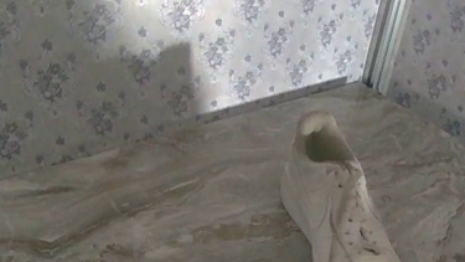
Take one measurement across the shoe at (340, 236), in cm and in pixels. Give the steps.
True size ≈ 7.6 cm
Edge pixels: (311, 250), (379, 220)
Apparent size = √((379 - 311)² + (250 - 220)²) = 74 px
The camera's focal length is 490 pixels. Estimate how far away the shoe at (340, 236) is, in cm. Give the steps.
Depth = focal length × true size / apparent size = 490 × 7.6 / 74 = 50.3 cm
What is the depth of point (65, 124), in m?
0.610
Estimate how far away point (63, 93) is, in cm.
58.9
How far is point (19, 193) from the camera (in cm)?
55.0
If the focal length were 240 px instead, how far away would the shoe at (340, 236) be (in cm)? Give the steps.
Depth = focal length × true size / apparent size = 240 × 7.6 / 74 = 24.6 cm
